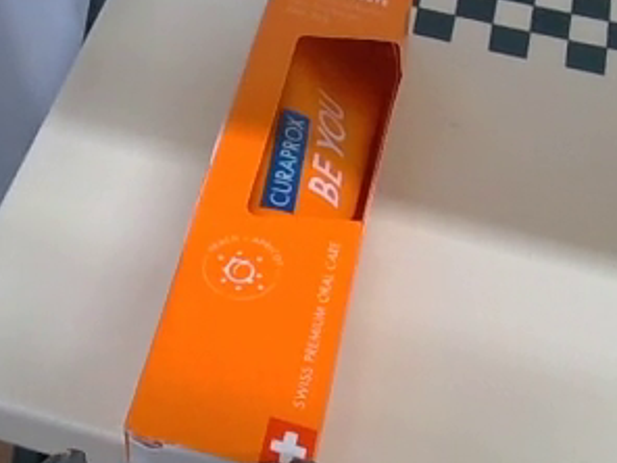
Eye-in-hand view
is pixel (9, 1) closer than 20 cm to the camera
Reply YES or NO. NO
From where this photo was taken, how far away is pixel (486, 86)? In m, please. 0.261 m
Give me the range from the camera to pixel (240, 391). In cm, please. 16.4 cm
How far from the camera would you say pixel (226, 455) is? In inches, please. 6.2 in
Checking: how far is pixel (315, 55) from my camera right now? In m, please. 0.217 m
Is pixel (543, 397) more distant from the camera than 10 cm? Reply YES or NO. YES
